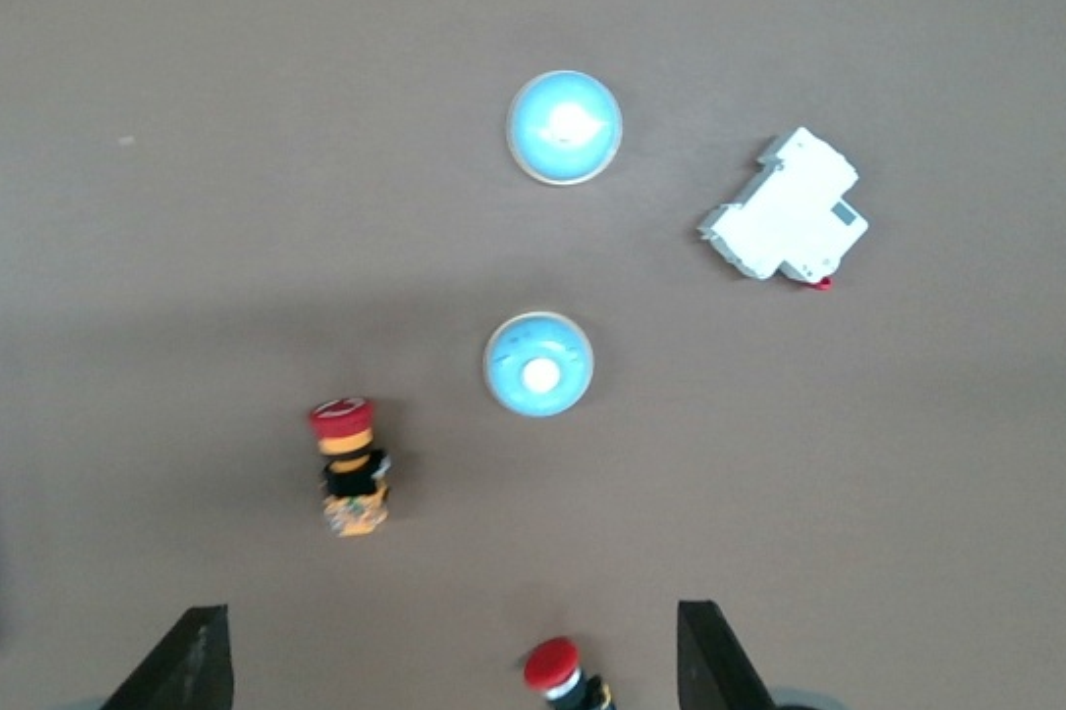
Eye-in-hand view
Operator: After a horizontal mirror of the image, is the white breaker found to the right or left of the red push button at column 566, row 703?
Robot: Left.
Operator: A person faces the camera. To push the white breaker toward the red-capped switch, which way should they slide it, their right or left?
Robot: Right.
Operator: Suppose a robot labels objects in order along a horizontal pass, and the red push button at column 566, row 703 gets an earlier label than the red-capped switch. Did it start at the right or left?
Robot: Right.
